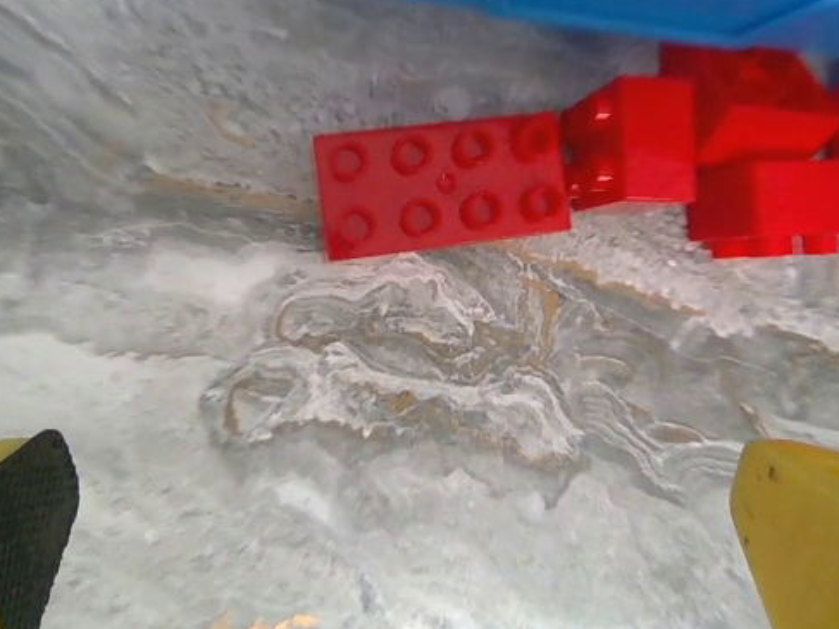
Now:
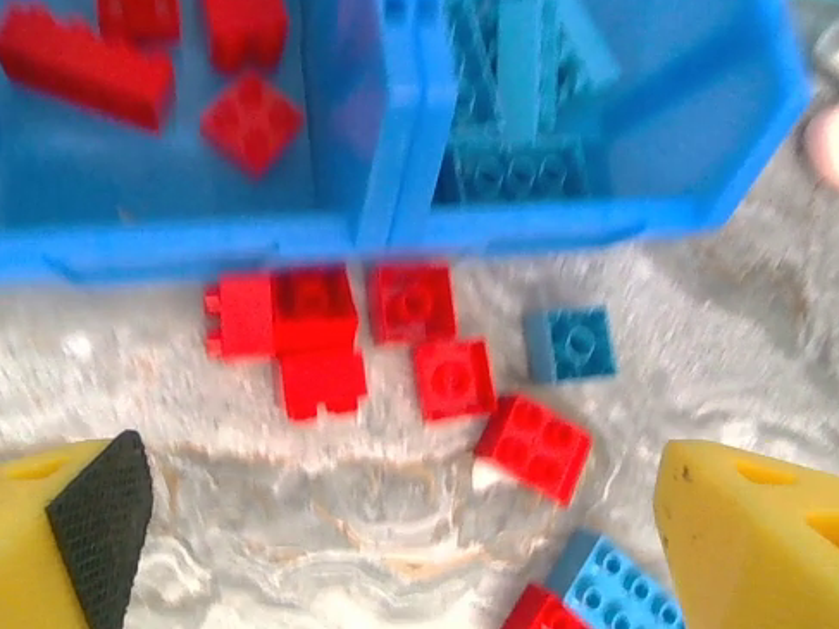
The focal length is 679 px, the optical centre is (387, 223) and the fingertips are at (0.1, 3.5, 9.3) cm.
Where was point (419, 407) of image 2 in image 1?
out of view
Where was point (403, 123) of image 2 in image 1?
out of view
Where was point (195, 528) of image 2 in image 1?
[570, 372]
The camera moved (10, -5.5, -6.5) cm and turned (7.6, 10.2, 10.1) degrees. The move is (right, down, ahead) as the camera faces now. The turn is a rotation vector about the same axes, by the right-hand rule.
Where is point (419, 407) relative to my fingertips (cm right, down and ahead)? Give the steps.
In image 1: out of view, so can't triangulate
Depth: about 29.2 cm
Right of the camera = (x - centre x) * depth / focal length = (419 - 387) * 29.2 / 679 = 1.4 cm
Down from the camera = (y - centre y) * depth / focal length = (407 - 223) * 29.2 / 679 = 7.9 cm
From the fingertips = (right, down, depth) - fingertips = (1.4, 7.9, 29.2) - (0.1, 3.5, 9.3) = (1.3, 4.4, 19.9) cm
Would closing now pinch that exact spot? no
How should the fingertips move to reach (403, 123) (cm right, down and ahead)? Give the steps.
In image 1: out of view, so can't triangulate
Depth: about 20.5 cm
Right of the camera = (x - centre x) * depth / focal length = (403 - 387) * 20.5 / 679 = 0.5 cm
Down from the camera = (y - centre y) * depth / focal length = (123 - 223) * 20.5 / 679 = -3.0 cm
From the fingertips = (right, down, depth) - fingertips = (0.5, -3.0, 20.5) - (0.1, 3.5, 9.3) = (0.4, -6.5, 11.2) cm
Would closing now pinch that exact spot? no
